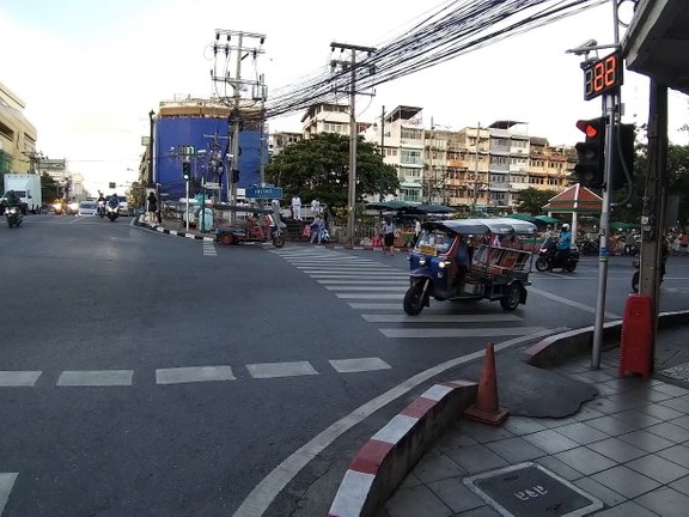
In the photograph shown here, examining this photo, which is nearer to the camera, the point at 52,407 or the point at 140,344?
the point at 52,407

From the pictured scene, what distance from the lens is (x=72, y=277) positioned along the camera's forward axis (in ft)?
40.2

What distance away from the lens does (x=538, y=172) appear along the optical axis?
76658 mm

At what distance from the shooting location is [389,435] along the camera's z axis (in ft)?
12.7

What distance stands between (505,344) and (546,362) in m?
0.99

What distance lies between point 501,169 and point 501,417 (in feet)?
240

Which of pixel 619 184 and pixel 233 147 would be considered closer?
pixel 619 184

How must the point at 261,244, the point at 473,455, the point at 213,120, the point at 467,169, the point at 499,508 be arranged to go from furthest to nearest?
the point at 467,169
the point at 213,120
the point at 261,244
the point at 473,455
the point at 499,508

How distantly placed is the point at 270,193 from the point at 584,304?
2132 cm

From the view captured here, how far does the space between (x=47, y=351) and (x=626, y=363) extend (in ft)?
22.8

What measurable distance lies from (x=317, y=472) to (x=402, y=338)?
443cm

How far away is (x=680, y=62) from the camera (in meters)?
6.32

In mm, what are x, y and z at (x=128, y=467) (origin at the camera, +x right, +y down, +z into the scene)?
(-1501, 1454, 3885)

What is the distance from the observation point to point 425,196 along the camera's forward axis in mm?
69316

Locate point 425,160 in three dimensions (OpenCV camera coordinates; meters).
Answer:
(10.52, -12.66, 70.81)

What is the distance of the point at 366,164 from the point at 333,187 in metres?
3.03

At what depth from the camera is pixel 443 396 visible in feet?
15.1

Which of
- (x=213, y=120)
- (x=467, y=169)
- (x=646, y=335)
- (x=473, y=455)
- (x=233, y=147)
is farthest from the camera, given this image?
(x=467, y=169)

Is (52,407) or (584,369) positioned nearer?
(52,407)

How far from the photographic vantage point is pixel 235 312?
9.32 meters

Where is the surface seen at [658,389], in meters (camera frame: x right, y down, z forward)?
(3.57, 1.49, 6.09)

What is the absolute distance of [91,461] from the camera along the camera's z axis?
3.96m

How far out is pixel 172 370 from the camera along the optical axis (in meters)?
6.10
